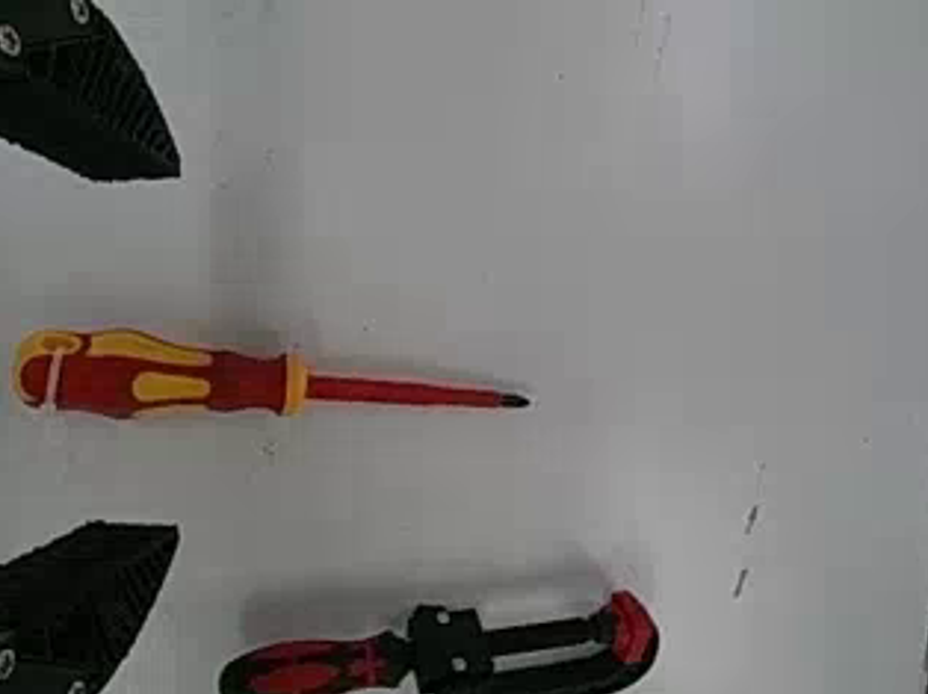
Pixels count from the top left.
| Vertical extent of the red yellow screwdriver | 1.3 inches |
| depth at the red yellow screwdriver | 8.7 inches |
